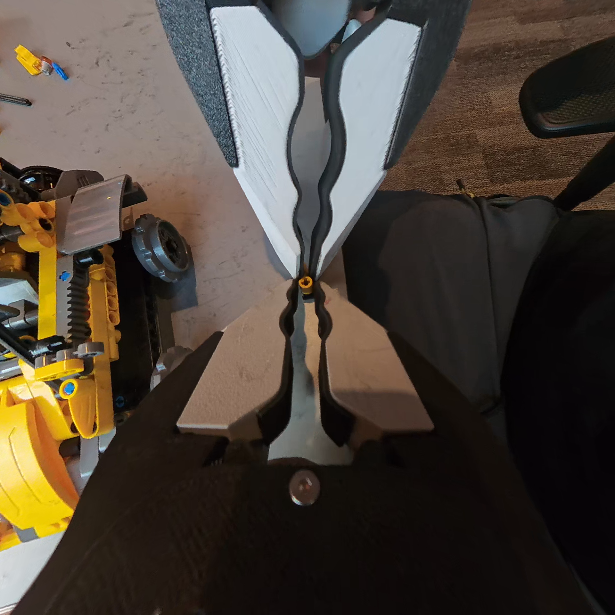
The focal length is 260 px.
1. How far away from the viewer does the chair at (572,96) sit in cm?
22.3 centimeters
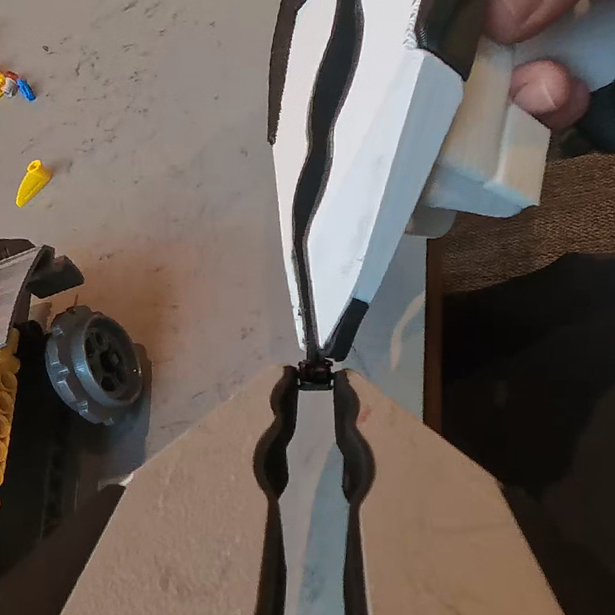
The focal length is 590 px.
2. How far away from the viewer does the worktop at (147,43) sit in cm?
34.7 centimeters
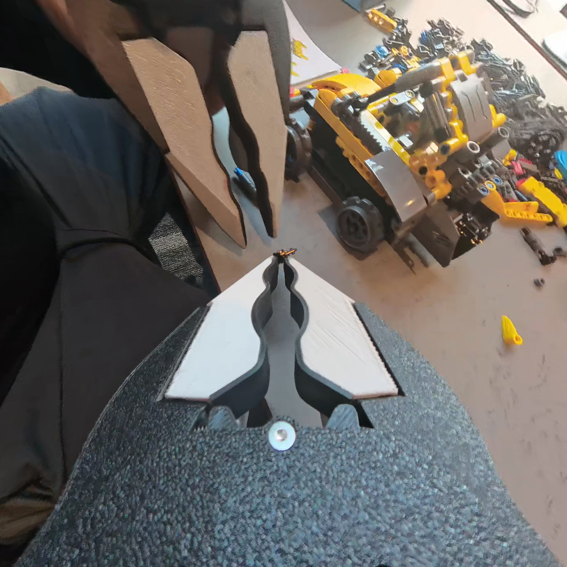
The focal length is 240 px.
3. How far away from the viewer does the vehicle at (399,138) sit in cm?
17.1 centimeters
